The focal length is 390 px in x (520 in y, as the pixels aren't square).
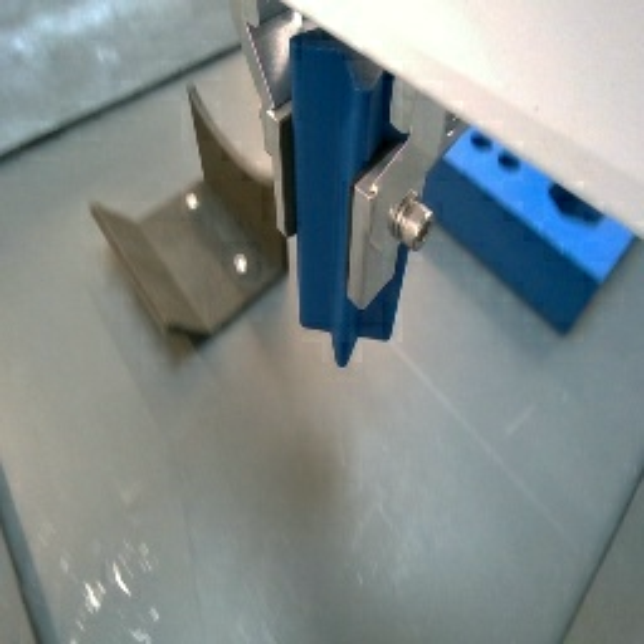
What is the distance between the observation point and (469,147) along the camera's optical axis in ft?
1.062

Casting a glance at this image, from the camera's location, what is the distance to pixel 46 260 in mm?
329

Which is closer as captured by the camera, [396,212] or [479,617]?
[396,212]

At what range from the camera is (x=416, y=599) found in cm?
21.6

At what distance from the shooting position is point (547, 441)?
0.851 ft

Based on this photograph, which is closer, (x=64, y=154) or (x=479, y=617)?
(x=479, y=617)

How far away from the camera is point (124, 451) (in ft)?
0.832

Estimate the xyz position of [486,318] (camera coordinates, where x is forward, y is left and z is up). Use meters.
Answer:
(0.306, -0.134, 0.002)

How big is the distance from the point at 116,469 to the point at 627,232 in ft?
1.225

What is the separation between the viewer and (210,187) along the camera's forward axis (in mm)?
361

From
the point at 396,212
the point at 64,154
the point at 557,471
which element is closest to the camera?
the point at 396,212

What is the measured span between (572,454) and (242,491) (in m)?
0.215

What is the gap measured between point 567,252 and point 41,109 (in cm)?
49.3

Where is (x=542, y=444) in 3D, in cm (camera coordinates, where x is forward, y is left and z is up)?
(25.8, -15.1, -6.1)

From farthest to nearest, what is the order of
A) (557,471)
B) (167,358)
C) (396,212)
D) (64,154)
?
(64,154), (167,358), (557,471), (396,212)

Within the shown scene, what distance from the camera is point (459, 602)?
0.216m

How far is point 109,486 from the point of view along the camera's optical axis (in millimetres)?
243

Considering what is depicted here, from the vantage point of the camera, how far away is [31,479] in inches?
9.63

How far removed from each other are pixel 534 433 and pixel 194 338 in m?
0.244

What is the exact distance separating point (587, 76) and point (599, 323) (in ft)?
1.012

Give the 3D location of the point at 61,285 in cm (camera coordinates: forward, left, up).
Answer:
(31.7, 20.6, 2.2)

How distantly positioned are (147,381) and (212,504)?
0.282ft

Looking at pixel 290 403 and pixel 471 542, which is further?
pixel 290 403
